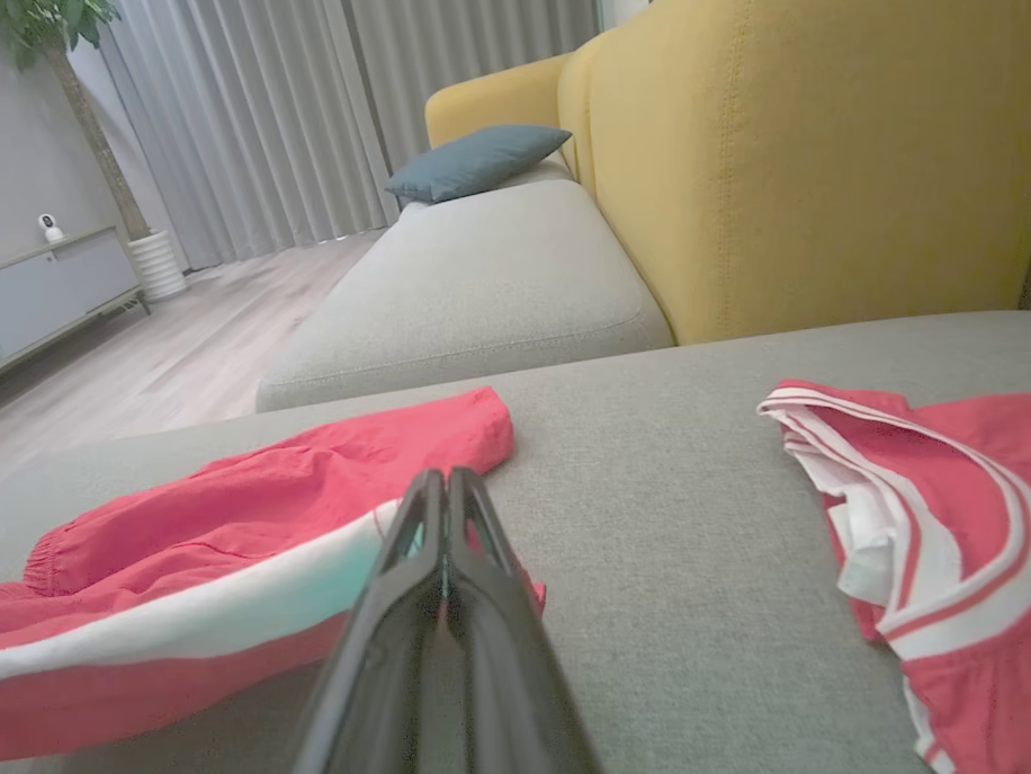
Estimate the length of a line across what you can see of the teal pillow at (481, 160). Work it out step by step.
Real size ~ 53.3 cm
Edge pixels: (397, 195), (558, 129)
Apparent size = sqrt((558 - 397)**2 + (195 - 129)**2) = 174 px
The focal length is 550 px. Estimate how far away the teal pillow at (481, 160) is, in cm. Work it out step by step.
Distance from the camera = focal length * real size / apparent size = 550 * 53.3 / 174 = 168.5 cm
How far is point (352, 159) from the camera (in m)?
3.569
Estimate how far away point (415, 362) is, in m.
0.691
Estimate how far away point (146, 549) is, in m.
0.323
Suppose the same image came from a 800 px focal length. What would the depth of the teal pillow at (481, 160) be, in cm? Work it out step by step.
Distance from the camera = focal length * real size / apparent size = 800 * 53.3 / 174 = 245.1 cm
